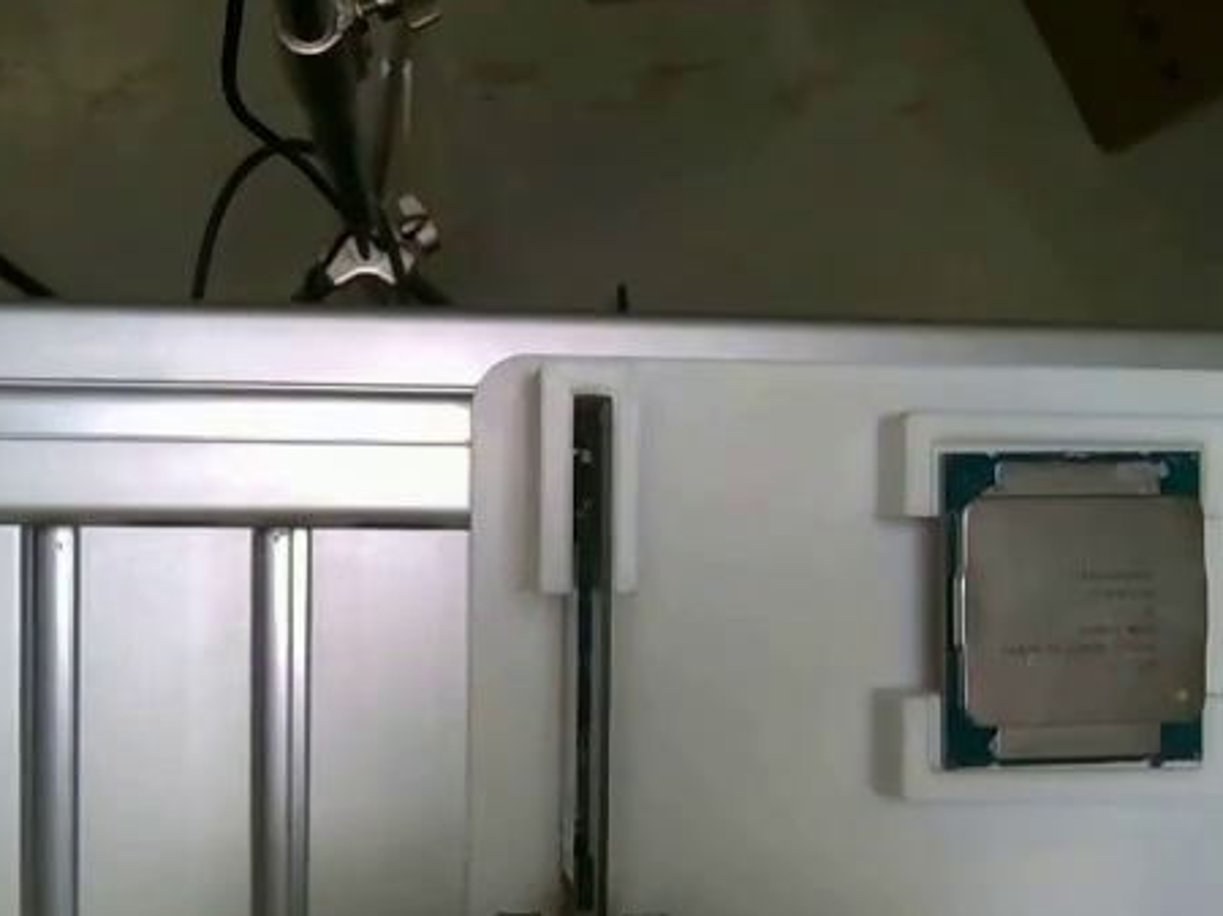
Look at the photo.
width of the processor chip (cm):
4
the processor chip depth (cm):
17
